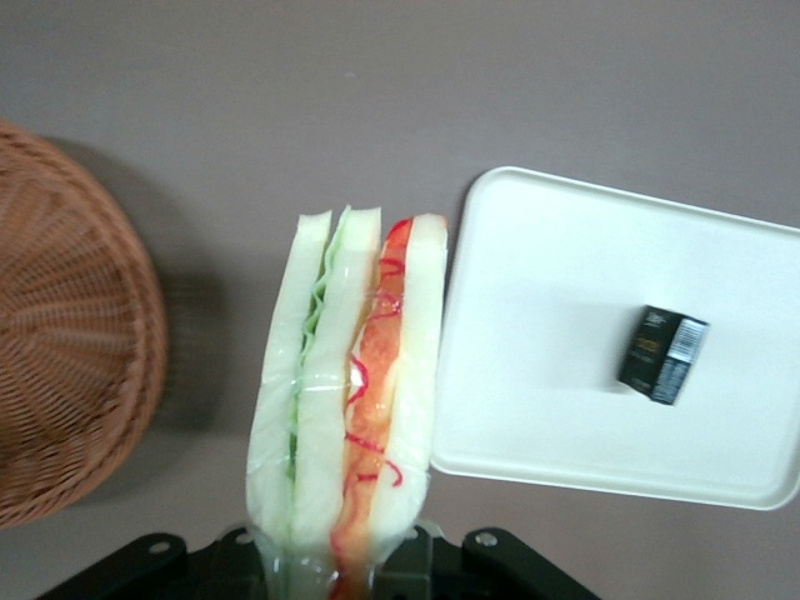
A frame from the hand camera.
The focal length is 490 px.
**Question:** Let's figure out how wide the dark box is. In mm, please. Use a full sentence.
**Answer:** The span of the dark box from edge to edge is 54 millimeters.

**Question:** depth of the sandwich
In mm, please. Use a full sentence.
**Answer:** Looking through the camera, the sandwich is about 108 millimeters away.

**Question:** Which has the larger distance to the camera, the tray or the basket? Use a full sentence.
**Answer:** Between the basket and the tray, the one that lies farther from the camera is the tray.

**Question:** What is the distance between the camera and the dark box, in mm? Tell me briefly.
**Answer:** The dark box sits 391 millimeters from the camera.

